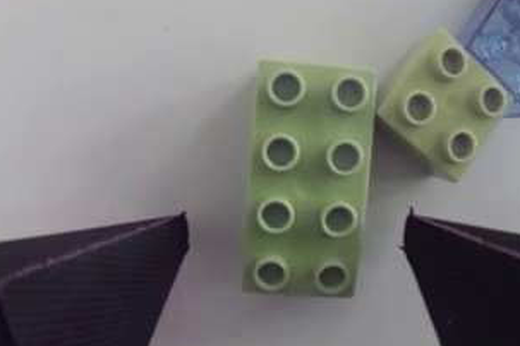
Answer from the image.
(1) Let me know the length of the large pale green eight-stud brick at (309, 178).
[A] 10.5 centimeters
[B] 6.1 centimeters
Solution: [B]
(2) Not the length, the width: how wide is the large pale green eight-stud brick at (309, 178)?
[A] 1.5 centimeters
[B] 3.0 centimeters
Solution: [B]
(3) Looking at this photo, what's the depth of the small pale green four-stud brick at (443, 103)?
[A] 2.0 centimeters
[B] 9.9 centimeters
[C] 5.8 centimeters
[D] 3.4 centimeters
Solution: [B]
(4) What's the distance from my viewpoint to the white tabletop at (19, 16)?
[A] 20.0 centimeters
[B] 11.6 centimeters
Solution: [B]
